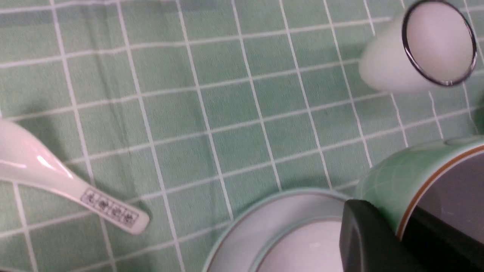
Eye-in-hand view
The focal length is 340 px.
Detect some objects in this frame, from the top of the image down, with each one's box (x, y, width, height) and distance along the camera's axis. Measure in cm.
1. white cup: [359, 0, 117, 92], 27.4 cm
2. white ceramic spoon: [0, 118, 150, 116], 21.9 cm
3. white plate: [202, 189, 145, 83], 25.9 cm

